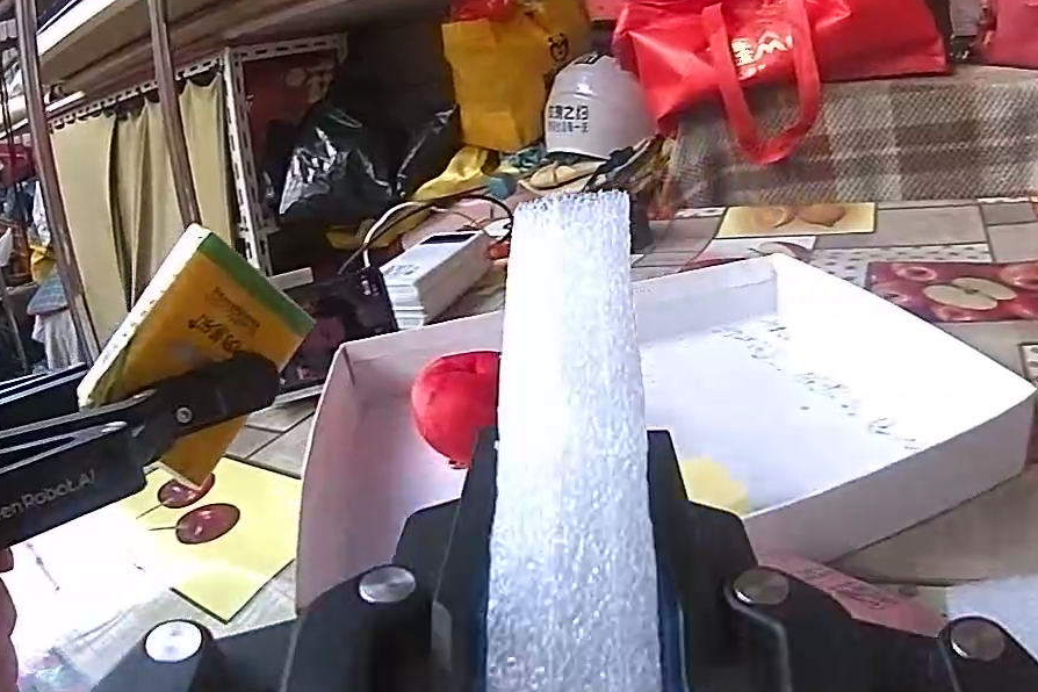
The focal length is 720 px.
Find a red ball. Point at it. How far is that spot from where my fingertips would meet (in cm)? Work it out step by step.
Where the fingertips would meet: at (579, 462), depth ≈ 12.9 cm
Red ball: at (455, 391), depth ≈ 33.6 cm
Forward = object depth - fingertip depth = 33.6 - 12.9 = 20.7 cm
Right of the fingertips ≈ -5.7 cm
Down from the fingertips ≈ 2.4 cm
Distance = √(forward² + right² + down²) = √(20.7² + (-5.7)² + 2.4²) = 21.6 cm
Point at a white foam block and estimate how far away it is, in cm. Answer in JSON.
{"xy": [571, 617], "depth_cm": 7.8}
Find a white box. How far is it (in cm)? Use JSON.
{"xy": [849, 412], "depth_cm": 34.4}
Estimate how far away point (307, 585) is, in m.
0.222
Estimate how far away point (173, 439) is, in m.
0.184
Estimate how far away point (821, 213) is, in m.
0.684
